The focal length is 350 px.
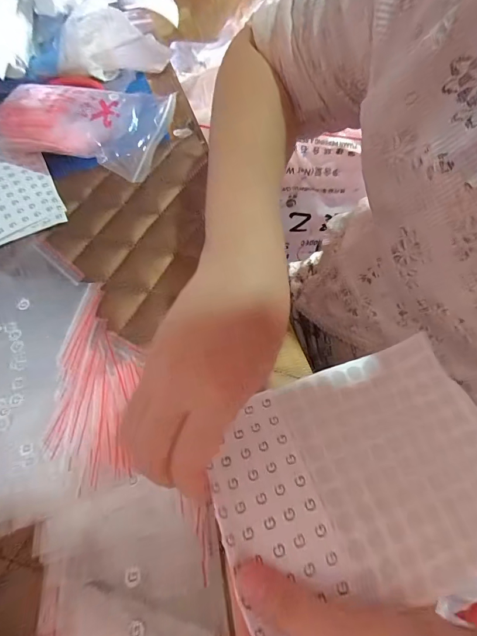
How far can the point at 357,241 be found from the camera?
1.068 feet

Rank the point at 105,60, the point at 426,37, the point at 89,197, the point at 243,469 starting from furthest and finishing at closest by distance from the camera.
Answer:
the point at 105,60
the point at 89,197
the point at 243,469
the point at 426,37

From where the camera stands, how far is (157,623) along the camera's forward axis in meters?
0.226

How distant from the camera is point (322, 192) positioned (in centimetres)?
59.4

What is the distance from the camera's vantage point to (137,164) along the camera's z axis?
32.5 cm

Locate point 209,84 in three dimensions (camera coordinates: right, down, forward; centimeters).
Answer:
(-4.0, -33.0, 46.6)

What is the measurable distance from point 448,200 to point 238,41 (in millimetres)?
199

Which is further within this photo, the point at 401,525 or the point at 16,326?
the point at 16,326

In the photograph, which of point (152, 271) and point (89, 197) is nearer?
point (152, 271)

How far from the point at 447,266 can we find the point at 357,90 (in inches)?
4.83

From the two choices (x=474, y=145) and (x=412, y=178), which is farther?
(x=412, y=178)

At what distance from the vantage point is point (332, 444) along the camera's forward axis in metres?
0.207

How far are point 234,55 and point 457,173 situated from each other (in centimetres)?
19.2

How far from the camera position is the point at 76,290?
12.11 inches

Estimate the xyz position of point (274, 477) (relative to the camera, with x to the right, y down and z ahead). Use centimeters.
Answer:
(2.1, 8.7, 20.0)

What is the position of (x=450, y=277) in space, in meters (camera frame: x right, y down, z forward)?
(0.128, -0.025, 0.202)

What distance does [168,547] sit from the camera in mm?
232

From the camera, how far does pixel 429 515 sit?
0.191 meters

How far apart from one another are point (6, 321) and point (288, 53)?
0.987 feet

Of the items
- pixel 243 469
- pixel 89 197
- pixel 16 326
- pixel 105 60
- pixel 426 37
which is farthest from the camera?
pixel 105 60

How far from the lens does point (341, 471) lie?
7.83 inches

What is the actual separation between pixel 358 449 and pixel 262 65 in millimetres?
265

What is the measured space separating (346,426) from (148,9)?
0.610 m
